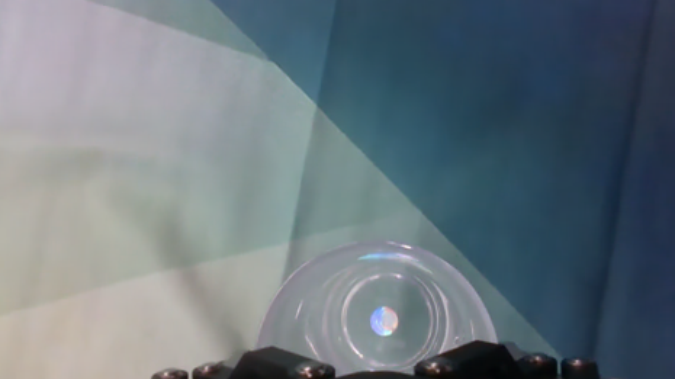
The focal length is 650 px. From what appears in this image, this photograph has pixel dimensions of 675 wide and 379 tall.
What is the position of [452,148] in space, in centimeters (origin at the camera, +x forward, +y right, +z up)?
(41.6, 7.4, 2.6)

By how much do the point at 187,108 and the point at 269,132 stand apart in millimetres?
54

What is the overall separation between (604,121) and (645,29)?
66 millimetres

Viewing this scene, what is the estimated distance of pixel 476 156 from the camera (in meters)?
0.415

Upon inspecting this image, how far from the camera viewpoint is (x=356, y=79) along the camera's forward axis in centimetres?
42.0

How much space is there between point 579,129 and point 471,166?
2.93 inches

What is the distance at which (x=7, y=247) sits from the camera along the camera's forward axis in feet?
1.404

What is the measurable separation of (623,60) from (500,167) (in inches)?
4.20

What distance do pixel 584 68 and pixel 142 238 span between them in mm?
302

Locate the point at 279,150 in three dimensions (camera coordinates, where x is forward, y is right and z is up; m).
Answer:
(0.421, -0.037, 0.025)

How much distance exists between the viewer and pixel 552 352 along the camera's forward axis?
0.412 metres

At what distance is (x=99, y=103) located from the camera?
0.428 meters

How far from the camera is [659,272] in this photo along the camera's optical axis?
1.341ft

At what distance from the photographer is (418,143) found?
1.369 ft

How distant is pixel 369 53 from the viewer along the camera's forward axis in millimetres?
420

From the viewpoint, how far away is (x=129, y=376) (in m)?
0.423

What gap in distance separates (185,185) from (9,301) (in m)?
0.128

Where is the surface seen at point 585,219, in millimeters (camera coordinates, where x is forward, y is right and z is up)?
(411, 159, -20)
